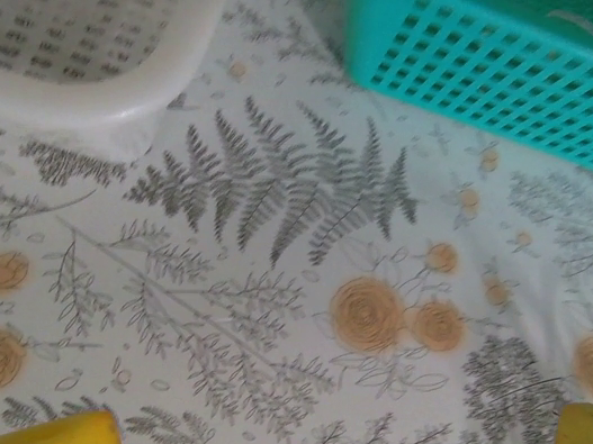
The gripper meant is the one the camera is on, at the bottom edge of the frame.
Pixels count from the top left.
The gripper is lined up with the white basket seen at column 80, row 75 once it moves 0.131 meters to the left and 0.065 meters up.
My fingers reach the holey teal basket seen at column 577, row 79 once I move 0.113 meters to the right, 0.064 meters up and 0.150 meters forward.
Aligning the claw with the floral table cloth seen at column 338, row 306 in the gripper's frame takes 0.003 meters to the right and 0.046 meters down.
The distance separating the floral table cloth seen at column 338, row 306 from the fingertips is 0.138 meters.
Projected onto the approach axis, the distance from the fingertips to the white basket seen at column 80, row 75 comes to 0.177 meters.
